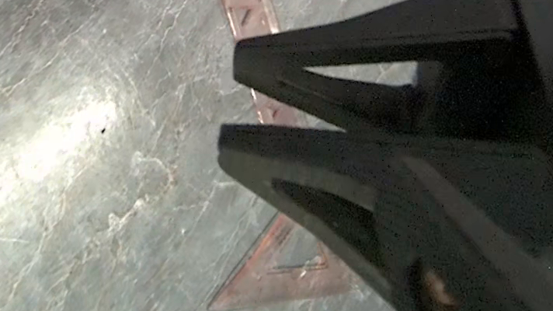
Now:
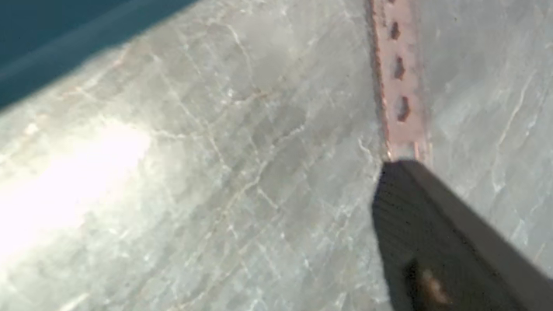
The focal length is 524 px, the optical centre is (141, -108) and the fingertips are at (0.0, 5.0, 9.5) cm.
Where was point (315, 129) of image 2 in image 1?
out of view
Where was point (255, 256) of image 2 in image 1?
[77, 49]
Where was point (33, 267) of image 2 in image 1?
out of view
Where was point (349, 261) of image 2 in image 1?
[184, 57]
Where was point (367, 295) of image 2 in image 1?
[210, 88]
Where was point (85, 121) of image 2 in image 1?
out of view
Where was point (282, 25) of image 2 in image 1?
out of view
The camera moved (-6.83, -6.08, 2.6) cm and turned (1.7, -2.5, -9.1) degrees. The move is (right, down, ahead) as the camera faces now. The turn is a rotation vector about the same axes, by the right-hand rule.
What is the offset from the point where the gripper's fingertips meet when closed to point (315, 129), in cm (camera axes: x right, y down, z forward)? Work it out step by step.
Match in image 1: out of view, so can't triangulate
Estimated depth ≈ 20.5 cm
Right of the camera ≈ 6.8 cm
Down from the camera ≈ 8.7 cm
From the fingertips = (right, down, depth) - fingertips = (6.8, 8.7, 20.5) - (0.0, 5.0, 9.5) = (6.8, 3.7, 11.0) cm
Between the fingers? no
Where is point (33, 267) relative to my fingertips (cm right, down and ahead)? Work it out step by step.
Match in image 1: out of view, so can't triangulate
Estimated depth ≈ 14.6 cm
Right of the camera ≈ -3.0 cm
Down from the camera ≈ 9.8 cm
From the fingertips = (right, down, depth) - fingertips = (-3.0, 9.8, 14.6) - (0.0, 5.0, 9.5) = (-3.0, 4.8, 5.1) cm
Between the fingers? no
